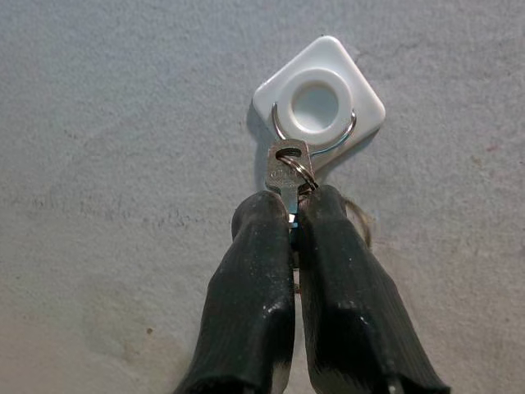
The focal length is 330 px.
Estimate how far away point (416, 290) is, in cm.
13.6
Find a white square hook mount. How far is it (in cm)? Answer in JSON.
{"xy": [320, 102], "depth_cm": 12.6}
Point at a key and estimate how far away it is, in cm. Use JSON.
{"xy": [289, 170], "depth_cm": 11.7}
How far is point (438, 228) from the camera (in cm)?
12.8
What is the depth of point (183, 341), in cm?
18.2
